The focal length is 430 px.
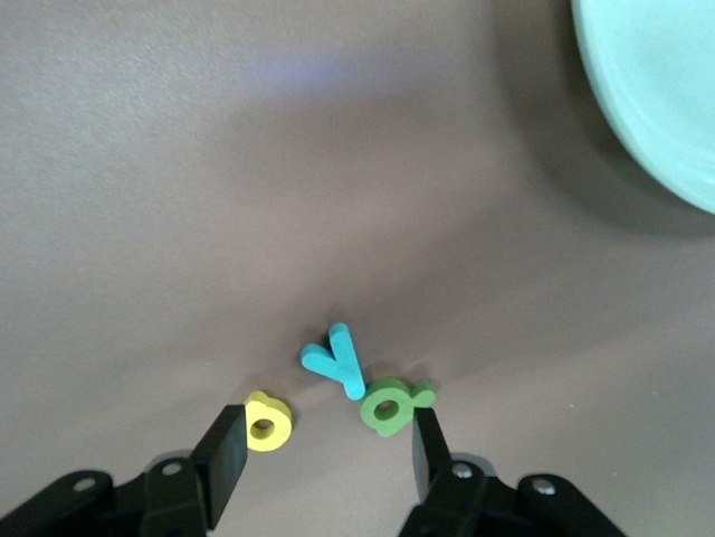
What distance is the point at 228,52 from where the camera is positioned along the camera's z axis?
142mm

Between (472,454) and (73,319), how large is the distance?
19.3 cm

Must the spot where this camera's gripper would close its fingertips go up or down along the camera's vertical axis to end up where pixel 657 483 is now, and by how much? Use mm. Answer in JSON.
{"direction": "down", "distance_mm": 61}

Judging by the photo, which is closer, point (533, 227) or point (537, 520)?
point (537, 520)

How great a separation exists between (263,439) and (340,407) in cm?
3.7

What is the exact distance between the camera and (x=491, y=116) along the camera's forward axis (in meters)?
0.159

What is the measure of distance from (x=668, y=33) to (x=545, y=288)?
0.334 feet

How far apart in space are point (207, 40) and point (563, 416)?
22.6 cm

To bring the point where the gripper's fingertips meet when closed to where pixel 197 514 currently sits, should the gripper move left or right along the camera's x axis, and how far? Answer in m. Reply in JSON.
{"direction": "left", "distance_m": 0.024}

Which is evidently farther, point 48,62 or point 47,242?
point 47,242

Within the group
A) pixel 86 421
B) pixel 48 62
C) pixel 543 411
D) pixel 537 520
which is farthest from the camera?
pixel 543 411

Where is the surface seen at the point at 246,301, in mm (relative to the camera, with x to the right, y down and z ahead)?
(-46, 13, 175)

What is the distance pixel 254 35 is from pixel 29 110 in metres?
0.079

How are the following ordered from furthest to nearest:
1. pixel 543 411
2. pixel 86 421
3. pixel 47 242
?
pixel 543 411
pixel 86 421
pixel 47 242

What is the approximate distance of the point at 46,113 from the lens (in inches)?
5.64

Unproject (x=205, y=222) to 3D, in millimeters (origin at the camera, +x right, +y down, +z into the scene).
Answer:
(-58, -18, 162)

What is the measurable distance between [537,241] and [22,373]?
0.219 meters

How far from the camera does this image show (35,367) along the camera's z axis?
17.5 centimetres

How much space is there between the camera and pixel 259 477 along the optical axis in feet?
0.688

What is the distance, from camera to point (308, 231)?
6.58 inches

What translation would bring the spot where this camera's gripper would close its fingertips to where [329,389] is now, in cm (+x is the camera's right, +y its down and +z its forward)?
(-0.3, -0.6, 3.1)

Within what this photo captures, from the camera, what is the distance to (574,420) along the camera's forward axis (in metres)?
0.218

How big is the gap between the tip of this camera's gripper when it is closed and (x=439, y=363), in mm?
60

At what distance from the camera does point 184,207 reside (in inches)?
6.26

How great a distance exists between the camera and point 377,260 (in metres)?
0.175

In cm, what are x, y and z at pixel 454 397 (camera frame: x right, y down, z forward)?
(4.4, 6.0, 20.4)
